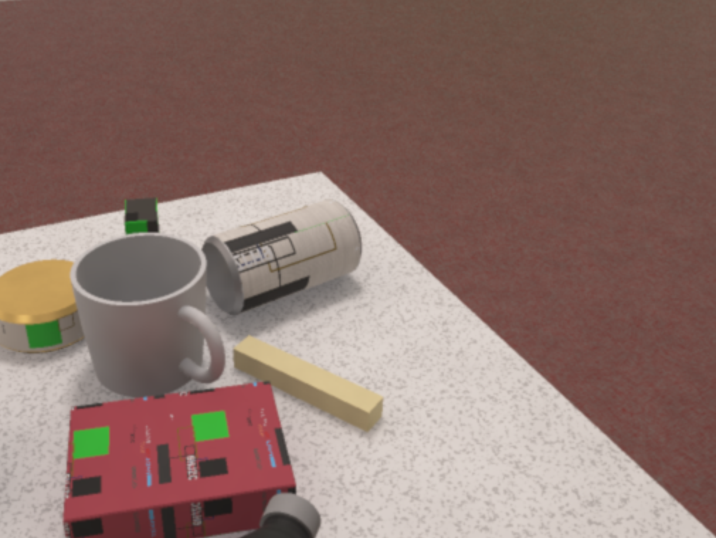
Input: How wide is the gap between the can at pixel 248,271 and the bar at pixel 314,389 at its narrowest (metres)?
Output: 0.031 m.
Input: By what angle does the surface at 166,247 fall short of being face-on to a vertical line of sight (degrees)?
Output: 88 degrees.
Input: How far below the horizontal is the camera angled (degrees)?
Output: 33 degrees.
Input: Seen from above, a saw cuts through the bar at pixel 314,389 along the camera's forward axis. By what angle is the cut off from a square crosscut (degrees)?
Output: 32 degrees.
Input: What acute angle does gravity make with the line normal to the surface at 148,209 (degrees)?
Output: 1 degree.
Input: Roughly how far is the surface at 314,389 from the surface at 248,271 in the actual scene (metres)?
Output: 0.111 m.
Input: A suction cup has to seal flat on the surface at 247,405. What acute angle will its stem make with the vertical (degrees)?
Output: 0 degrees.
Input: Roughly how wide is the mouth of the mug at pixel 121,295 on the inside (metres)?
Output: 0.085 m.
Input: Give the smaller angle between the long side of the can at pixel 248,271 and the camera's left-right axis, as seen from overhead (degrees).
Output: 37 degrees.
